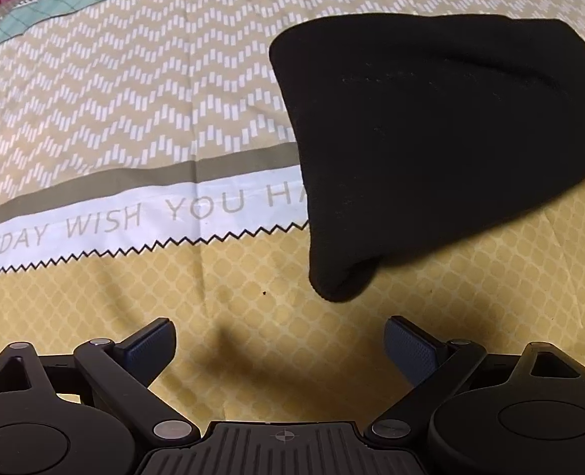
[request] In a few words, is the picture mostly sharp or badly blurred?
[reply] Mostly sharp
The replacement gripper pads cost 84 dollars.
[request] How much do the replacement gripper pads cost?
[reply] The replacement gripper pads cost 84 dollars.
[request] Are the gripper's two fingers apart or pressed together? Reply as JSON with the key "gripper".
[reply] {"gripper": "apart"}
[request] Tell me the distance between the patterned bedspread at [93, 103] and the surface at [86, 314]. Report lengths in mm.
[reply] It's about 195 millimetres.
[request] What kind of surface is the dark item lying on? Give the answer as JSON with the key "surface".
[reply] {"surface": "patterned fabric"}
